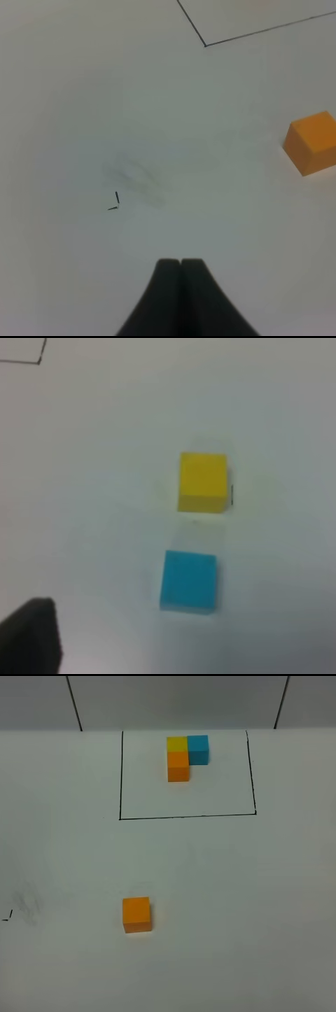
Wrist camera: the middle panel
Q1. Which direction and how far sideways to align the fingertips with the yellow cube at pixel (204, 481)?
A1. Right 12 millimeters.

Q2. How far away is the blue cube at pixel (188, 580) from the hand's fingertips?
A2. 186 millimeters.

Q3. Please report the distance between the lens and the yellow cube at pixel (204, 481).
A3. 335 millimeters.

